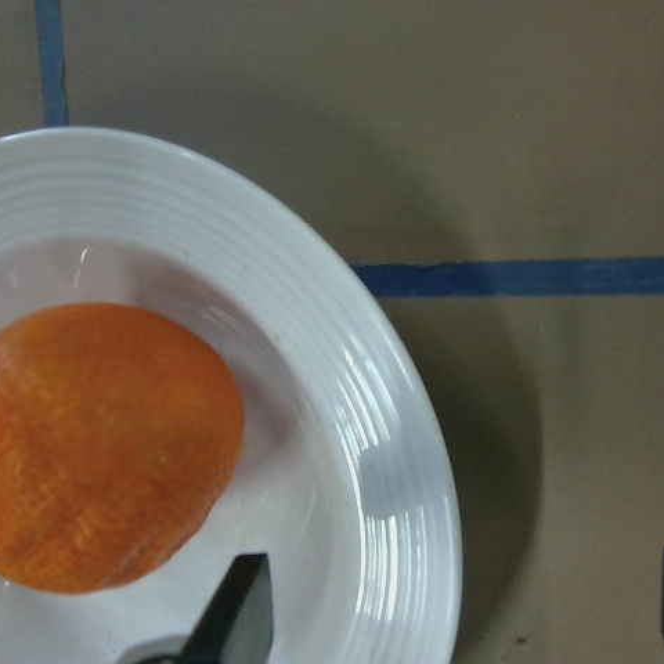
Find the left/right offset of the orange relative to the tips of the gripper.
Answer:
left: 86 millimetres
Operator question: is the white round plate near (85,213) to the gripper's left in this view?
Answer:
yes
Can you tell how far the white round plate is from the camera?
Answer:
~180 millimetres
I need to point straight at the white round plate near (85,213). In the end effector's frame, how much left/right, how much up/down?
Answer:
left: 104 millimetres and up: 88 millimetres
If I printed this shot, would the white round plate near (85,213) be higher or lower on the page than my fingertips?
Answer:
higher
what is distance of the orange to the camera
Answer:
~154 millimetres
